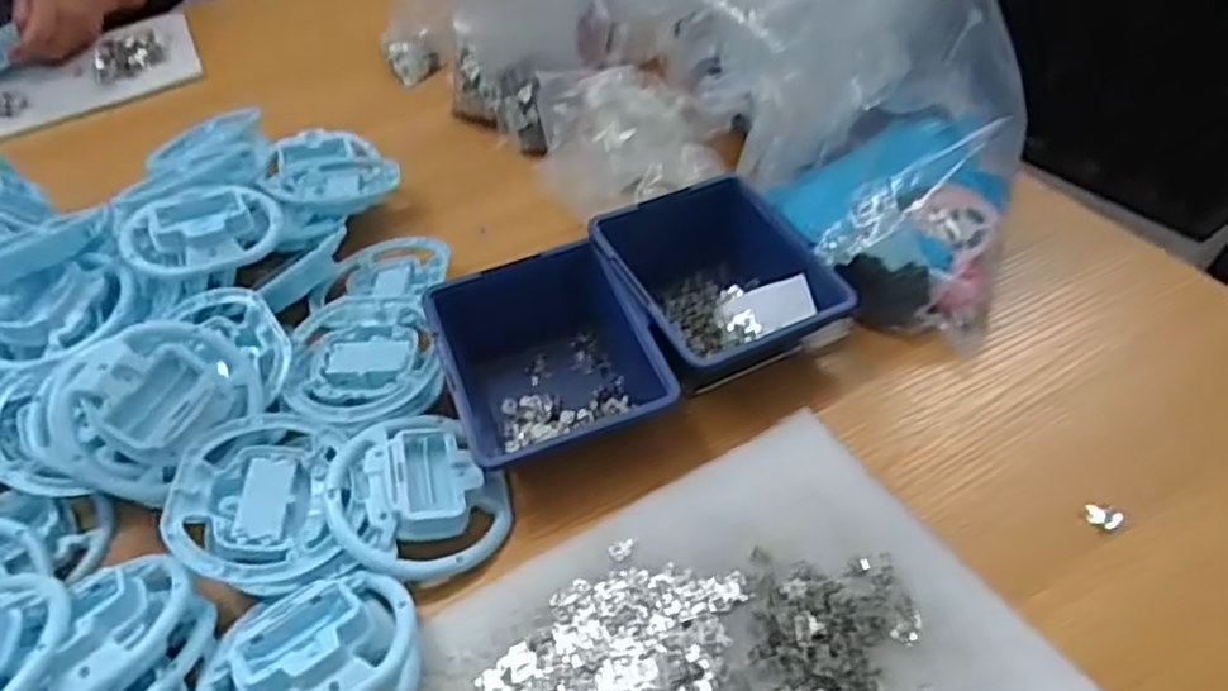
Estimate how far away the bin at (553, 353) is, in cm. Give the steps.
Endpoints: (447, 384), (645, 317)
Physical size ≈ 12.9 cm
Size in the image = √((645 − 447)² + (384 − 317)²) = 209 px
Focal length ≈ 870 px
Distance from the camera = focal length × physical size ÷ size in the image = 870 × 12.9 ÷ 209 = 53.7 cm
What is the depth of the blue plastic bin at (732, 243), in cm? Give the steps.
Endpoints: (672, 192), (781, 351)
Physical size ≈ 12.6 cm
Size in the image = √((781 − 672)² + (351 − 192)²) = 193 px
Distance from the camera = focal length × physical size ÷ size in the image = 870 × 12.6 ÷ 193 = 56.8 cm
